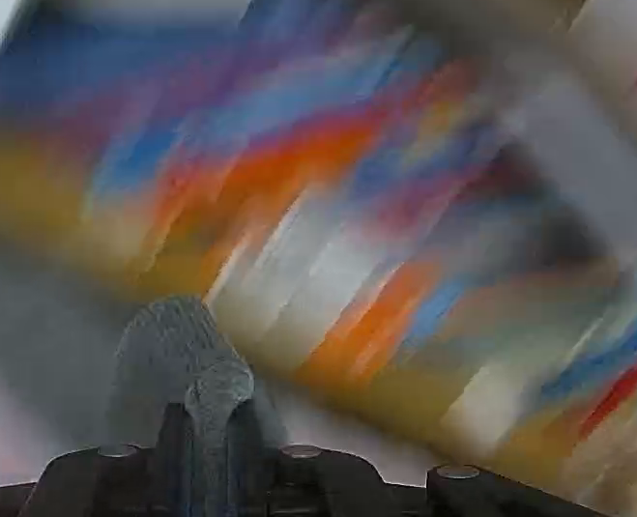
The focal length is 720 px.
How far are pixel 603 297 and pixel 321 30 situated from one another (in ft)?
1.138

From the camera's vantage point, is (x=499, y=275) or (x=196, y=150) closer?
(x=196, y=150)

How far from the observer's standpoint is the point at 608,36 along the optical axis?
469 millimetres

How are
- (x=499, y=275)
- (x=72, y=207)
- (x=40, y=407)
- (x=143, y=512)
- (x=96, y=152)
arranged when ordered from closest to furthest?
(x=143, y=512) < (x=40, y=407) < (x=72, y=207) < (x=96, y=152) < (x=499, y=275)

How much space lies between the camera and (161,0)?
1.426 ft

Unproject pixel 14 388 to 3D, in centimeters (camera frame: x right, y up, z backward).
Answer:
(-14.7, -6.5, -32.5)

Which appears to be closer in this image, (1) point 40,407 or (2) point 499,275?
(1) point 40,407

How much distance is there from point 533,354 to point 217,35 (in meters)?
0.388

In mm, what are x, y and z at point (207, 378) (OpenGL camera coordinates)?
(-24, -26, -154)

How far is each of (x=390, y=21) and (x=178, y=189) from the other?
184 mm

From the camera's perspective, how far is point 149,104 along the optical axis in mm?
465

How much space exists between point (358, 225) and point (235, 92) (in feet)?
0.394

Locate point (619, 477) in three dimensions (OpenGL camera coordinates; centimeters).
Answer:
(29.1, -20.6, -62.5)

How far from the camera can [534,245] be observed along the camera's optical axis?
22.38 inches

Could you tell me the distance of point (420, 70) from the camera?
48.5 centimetres

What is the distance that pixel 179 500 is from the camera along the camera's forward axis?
9.7 cm

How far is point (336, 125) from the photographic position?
0.493 meters

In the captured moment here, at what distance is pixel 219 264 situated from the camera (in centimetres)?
47.6

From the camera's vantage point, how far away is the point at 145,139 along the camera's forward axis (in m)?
0.474

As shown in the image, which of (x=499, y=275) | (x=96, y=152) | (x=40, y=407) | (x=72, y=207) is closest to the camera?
(x=40, y=407)

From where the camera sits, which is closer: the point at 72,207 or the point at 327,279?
the point at 72,207

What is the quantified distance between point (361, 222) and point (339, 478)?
38.3cm

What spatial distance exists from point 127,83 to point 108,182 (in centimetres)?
6.7
